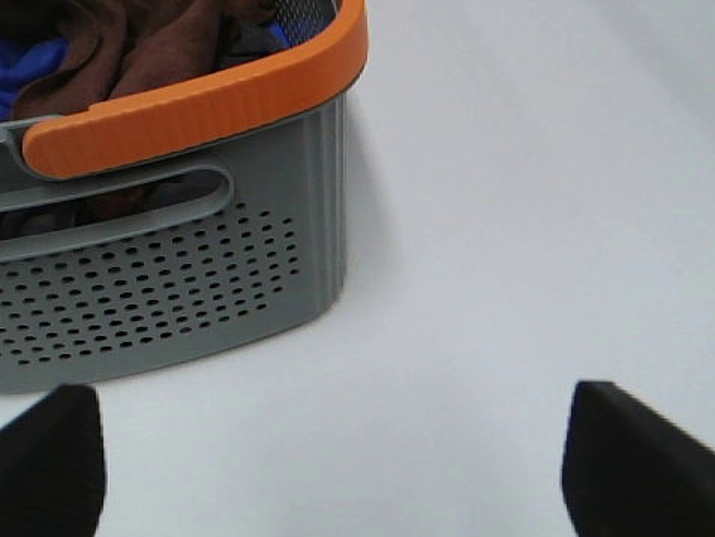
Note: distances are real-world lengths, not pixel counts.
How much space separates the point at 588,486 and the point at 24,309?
29.5 cm

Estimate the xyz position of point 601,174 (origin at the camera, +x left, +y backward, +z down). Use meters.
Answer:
(-0.164, -0.504, -0.063)

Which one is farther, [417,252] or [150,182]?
[417,252]

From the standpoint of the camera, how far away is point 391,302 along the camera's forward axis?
17.39 inches

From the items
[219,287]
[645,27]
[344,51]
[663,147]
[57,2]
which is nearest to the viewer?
[344,51]

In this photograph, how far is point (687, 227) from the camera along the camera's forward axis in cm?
47.3

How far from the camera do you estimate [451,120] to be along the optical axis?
0.543 m

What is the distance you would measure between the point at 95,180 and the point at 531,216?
292 mm

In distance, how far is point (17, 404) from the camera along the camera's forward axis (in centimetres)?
40.5

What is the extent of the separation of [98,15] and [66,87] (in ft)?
0.178

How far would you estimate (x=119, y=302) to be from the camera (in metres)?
0.352

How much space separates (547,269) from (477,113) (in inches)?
5.95

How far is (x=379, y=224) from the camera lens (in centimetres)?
48.0

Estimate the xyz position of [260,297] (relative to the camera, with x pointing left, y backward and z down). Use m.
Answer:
(0.051, -0.387, 0.015)

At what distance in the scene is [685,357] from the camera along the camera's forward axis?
41.5cm

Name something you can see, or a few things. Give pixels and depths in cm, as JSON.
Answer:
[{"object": "orange-rimmed basket", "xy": [194, 101], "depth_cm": 26.5}]

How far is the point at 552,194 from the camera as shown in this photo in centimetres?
49.4

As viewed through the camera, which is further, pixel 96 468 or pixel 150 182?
pixel 150 182
